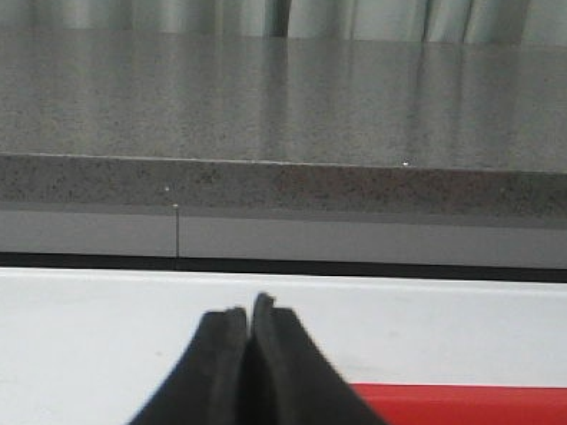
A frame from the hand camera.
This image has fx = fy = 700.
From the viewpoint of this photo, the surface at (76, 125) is 61 cm away.
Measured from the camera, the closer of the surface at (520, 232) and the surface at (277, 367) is the surface at (277, 367).
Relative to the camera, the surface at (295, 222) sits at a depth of 56 cm.
